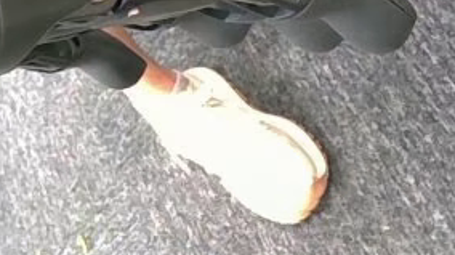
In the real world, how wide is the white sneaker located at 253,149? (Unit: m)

~0.088 meters

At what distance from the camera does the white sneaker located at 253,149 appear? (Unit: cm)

~76.0 centimeters

